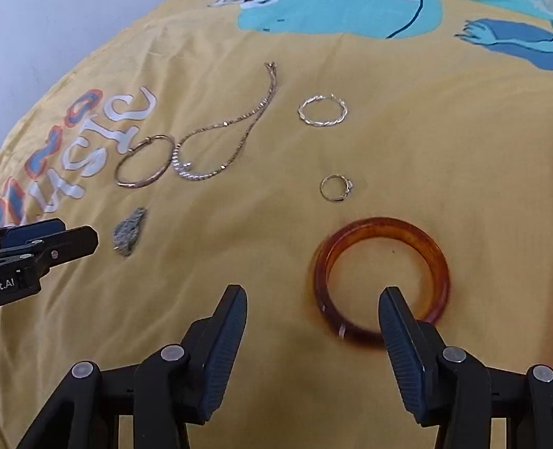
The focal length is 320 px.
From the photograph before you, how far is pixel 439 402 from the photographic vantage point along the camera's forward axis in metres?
0.06

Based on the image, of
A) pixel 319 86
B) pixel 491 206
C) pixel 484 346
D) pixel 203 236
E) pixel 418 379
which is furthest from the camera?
pixel 319 86

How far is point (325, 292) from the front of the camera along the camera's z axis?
6.36 inches

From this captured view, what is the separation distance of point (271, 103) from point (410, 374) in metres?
0.25

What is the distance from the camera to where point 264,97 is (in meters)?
0.28

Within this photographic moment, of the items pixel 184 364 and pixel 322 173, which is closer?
pixel 184 364

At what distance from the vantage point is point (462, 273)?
14.8cm

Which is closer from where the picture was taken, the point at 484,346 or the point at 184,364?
the point at 184,364

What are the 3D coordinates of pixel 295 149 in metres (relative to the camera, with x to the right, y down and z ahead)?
(0.014, -0.056, 0.230)

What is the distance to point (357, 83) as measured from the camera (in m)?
0.25

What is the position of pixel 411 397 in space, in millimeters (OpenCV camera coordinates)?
(35, 47, 70)

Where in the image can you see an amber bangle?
[382, 228]

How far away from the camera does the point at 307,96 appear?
26.1 cm

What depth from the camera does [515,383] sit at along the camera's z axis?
2.37 inches

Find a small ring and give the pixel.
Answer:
[323,186]

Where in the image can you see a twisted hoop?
(305, 114)

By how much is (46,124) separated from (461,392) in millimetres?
651

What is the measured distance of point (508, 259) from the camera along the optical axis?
0.464ft

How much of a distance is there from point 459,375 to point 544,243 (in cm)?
13.6

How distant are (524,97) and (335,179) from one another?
7.53 inches
